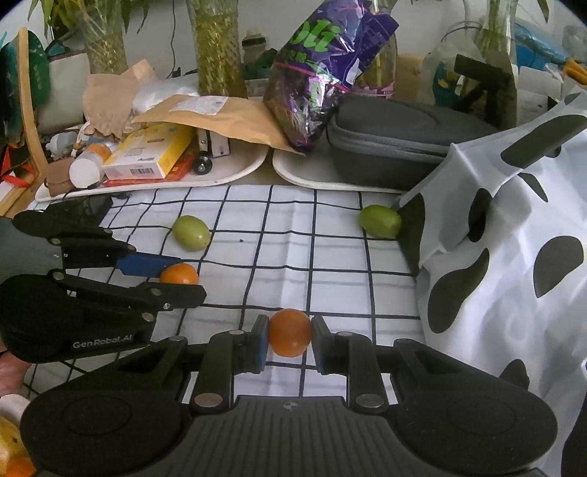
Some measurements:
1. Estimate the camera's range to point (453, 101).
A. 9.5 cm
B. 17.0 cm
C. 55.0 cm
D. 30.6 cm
D
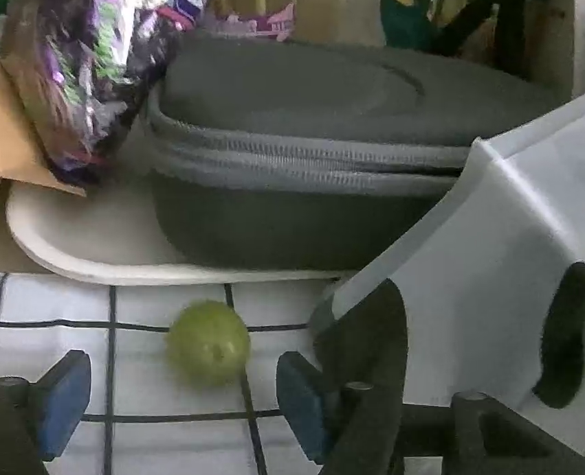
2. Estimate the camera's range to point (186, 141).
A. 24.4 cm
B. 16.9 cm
B
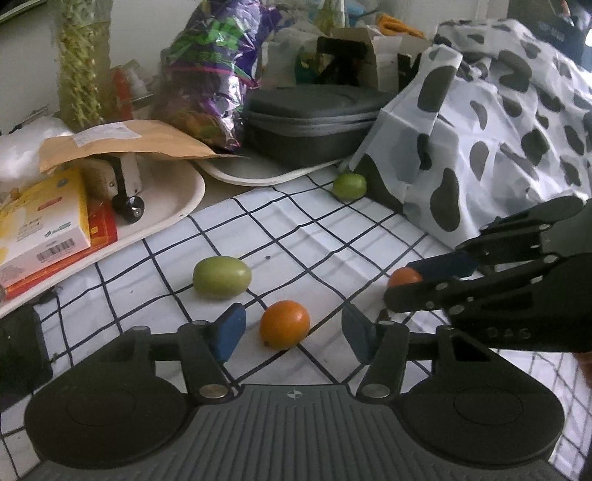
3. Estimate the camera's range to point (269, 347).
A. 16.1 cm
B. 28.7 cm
A
